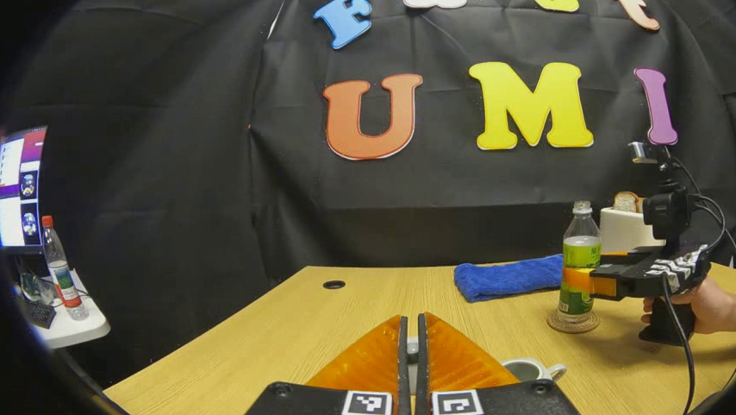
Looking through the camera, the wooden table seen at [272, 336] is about 14.6 inches away.
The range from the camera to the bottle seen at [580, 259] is 11.3 inches.
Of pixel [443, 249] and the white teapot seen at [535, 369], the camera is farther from pixel [443, 249].
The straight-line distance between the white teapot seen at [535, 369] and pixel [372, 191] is 25.2 inches.
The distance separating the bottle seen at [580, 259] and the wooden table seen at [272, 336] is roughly 18.6 inches.
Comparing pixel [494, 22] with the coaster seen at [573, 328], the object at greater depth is pixel [494, 22].
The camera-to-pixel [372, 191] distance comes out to 29.8 inches.
